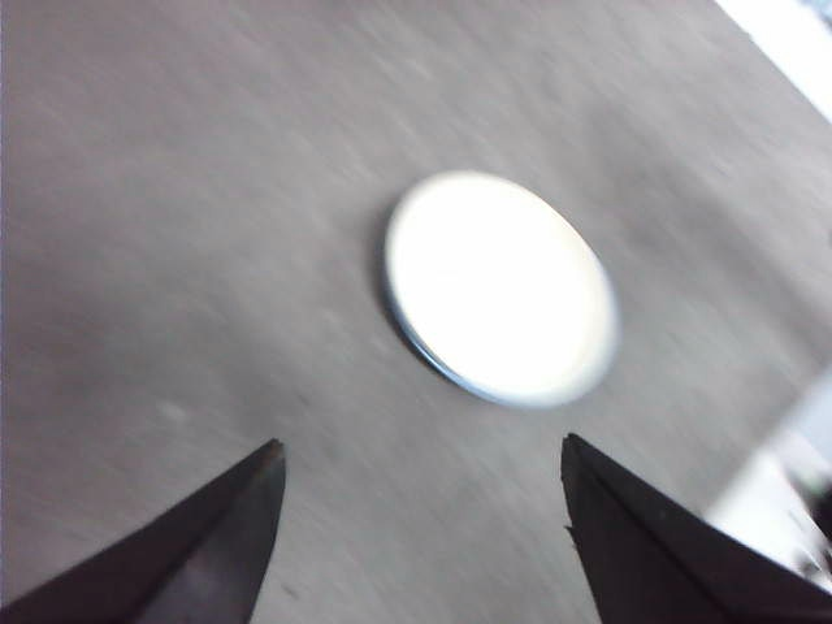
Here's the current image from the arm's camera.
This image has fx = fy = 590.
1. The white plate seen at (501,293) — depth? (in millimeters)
I'd say 502 mm.
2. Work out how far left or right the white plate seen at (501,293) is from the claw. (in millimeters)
Around 63 mm right.
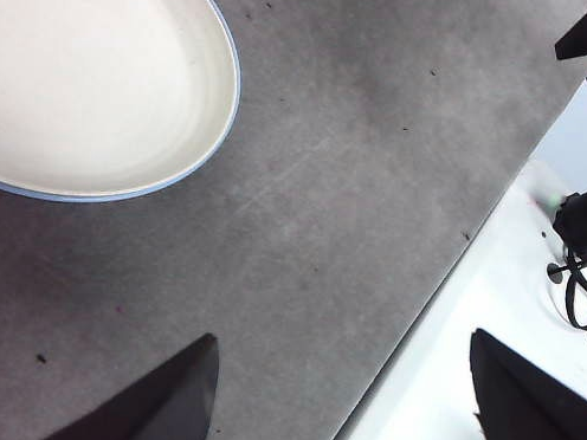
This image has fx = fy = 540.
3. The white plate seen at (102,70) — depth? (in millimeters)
I'd say 318 mm.
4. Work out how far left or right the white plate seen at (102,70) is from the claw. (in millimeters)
Around 145 mm left.
